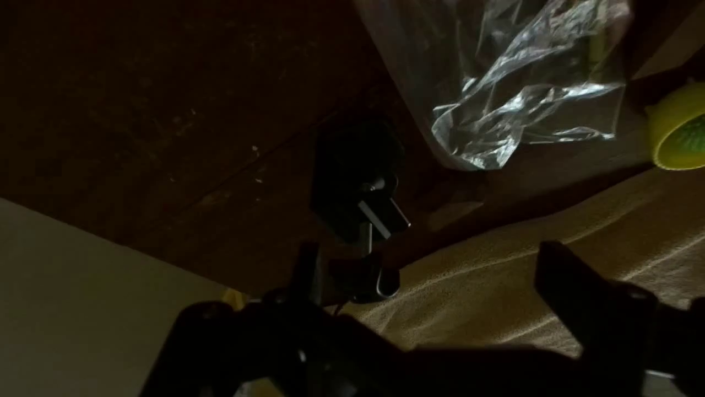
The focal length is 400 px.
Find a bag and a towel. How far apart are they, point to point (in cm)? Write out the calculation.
Bag: at (512, 99), depth ≈ 24.0 cm
Towel: at (456, 297), depth ≈ 49.5 cm
Gap across the image ≈ 18.1 cm
Depth gap = 49.5 − 24.0 = 25.5 cm
Straight-line distance = √(gap across the image² + depth gap²) = √(18.1² + 25.5²) = 31.3 cm
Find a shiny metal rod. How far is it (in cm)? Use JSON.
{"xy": [366, 237], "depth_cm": 24.7}
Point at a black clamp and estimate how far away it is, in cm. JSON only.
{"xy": [353, 165], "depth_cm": 27.6}
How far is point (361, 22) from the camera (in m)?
0.227
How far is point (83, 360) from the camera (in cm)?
122.3
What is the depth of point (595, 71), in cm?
23.0
